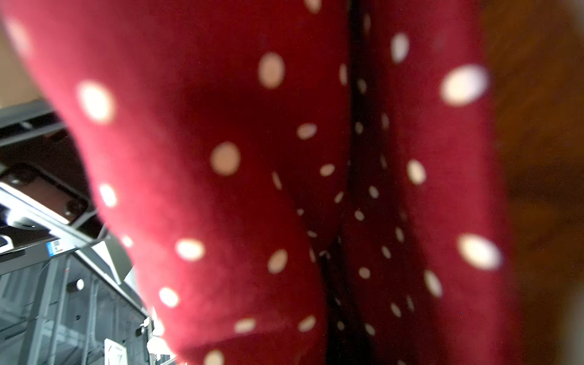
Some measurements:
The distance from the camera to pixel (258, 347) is 56 millimetres.
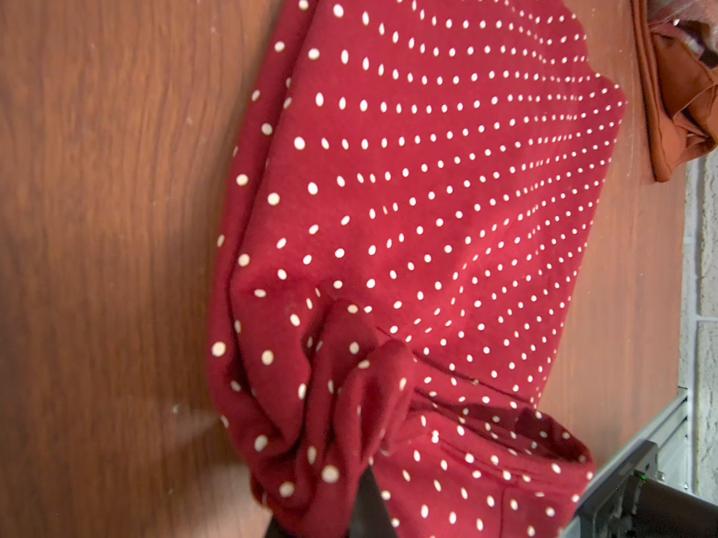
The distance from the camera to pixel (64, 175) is 74 millimetres.
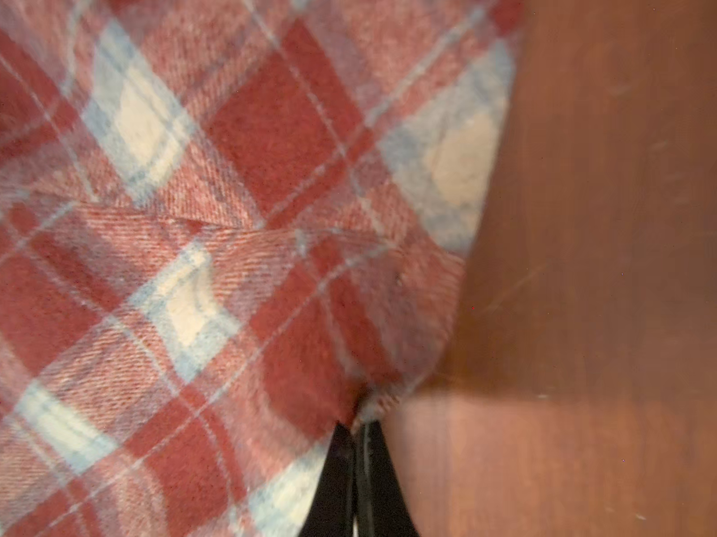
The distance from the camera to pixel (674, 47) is 87 millimetres.
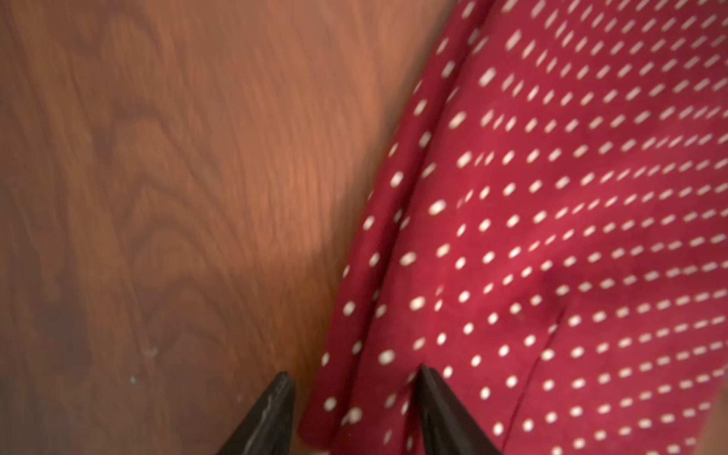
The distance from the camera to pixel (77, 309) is 85 millimetres.
